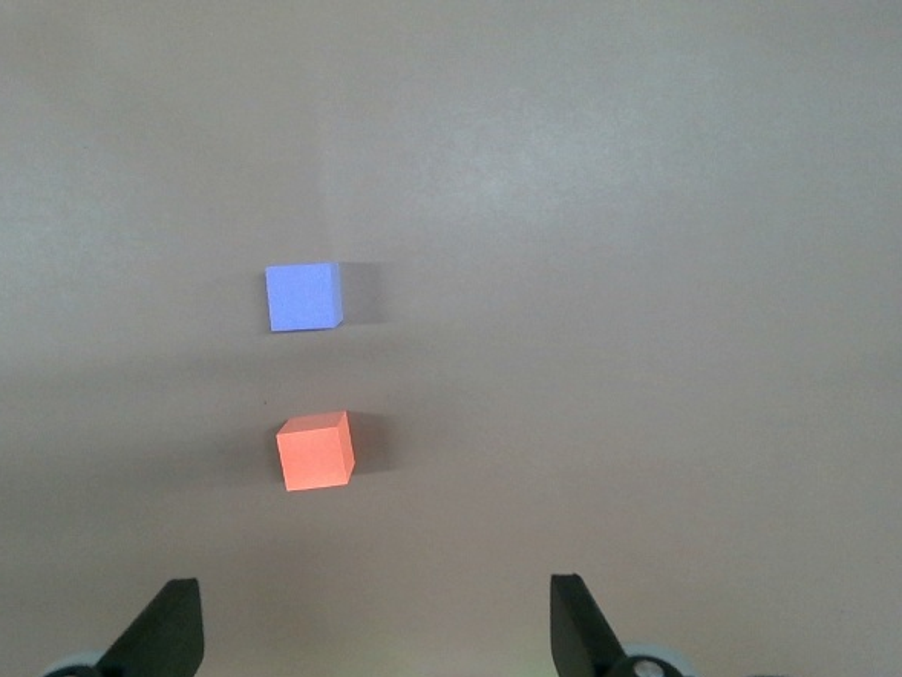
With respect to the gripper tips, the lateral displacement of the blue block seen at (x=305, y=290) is 8.7 cm left.
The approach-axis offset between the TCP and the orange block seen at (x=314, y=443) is 41.0 cm.
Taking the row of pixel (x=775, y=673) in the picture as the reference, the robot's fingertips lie above it.
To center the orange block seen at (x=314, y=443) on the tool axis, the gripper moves 8.4 cm left and 5.9 cm down.
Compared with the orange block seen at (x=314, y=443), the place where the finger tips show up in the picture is lower.
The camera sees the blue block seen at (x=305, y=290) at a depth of 54.9 cm.
